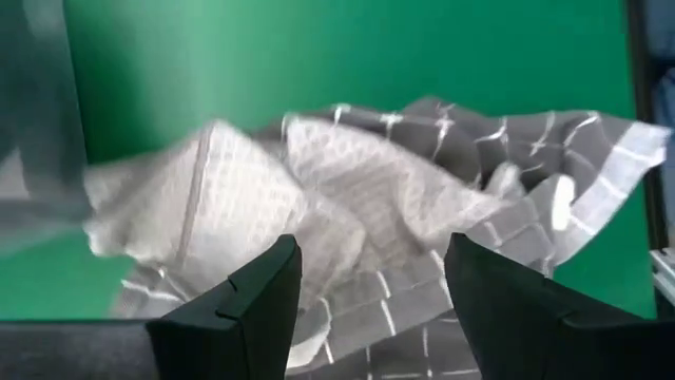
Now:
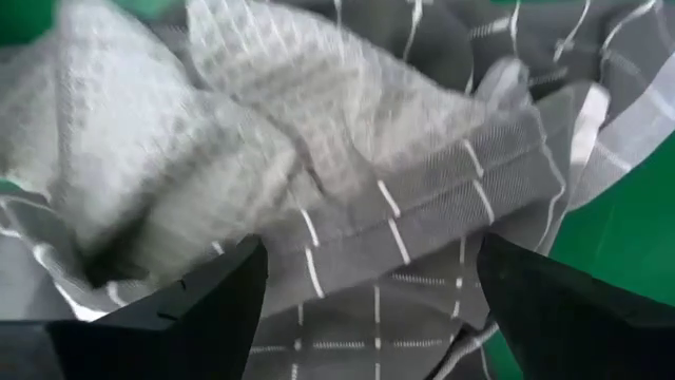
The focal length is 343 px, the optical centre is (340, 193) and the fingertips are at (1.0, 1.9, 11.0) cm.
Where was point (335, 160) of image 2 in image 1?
[387, 235]
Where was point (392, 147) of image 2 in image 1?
[435, 226]
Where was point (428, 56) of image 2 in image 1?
[451, 160]
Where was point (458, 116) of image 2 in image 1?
[480, 205]
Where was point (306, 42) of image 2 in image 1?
[371, 154]
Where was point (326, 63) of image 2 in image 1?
[384, 168]
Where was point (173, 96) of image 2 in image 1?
[290, 194]
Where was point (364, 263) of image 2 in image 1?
[423, 309]
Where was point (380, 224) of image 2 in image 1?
[432, 280]
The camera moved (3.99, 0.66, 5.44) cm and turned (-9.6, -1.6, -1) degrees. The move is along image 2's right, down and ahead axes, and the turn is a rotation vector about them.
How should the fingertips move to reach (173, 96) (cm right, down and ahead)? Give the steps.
Match in image 1: (290, 194)
Lens distortion: small
With the camera's turn undone = (290, 194) rotated by (9.6, 1.6, 1) degrees = (300, 135)
Disparity in x = 300 − 173 = 127 px
Pixels from centre = 300 − 340 = -40 px
Depth = (focal length × move right − pixels from centre × move ahead) ÷ disparity = (343 × 3.99 − (-40) × 5.44) ÷ 127 = (1368.57 − (-217.6)) ÷ 127 = 1586.17 ÷ 127 = 12.5 cm
Right of the camera = (x − centre x) × depth ÷ focal length = (173 − 340) × 12.5 ÷ 343 = -6.1 cm
Down from the camera = (y − centre y) × depth ÷ focal length = (96 − 193) × 12.5 ÷ 343 = -3.5 cm
From the fingertips = (right, down, depth) − fingertips = (-6.1, -3.5, 12.5) − (1.0, 1.9, 11.0) = (-7.1, -5.4, 1.5) cm
If I closed now, would that point be between the fingertips? no
